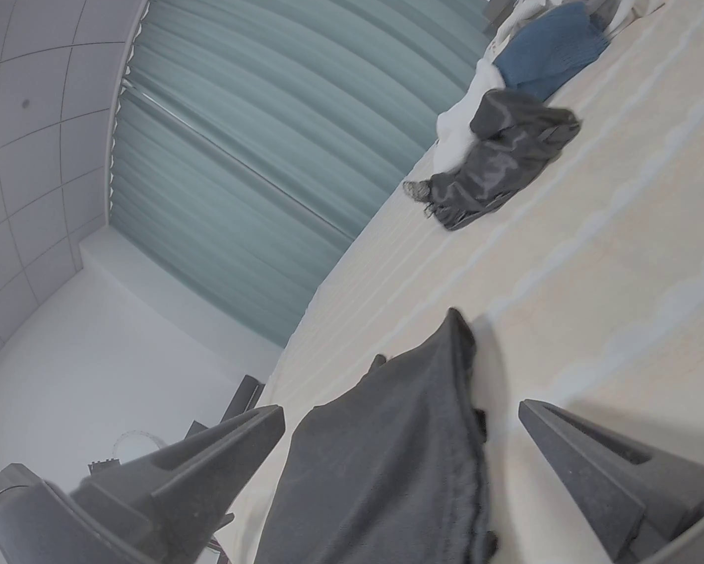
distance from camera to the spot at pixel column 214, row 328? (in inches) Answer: Depth: 99.6 inches.
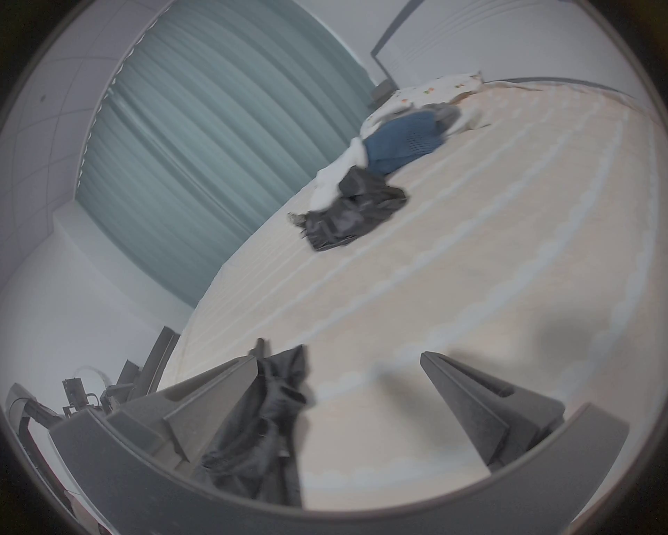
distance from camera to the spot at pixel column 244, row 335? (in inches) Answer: Depth: 12.9 inches.
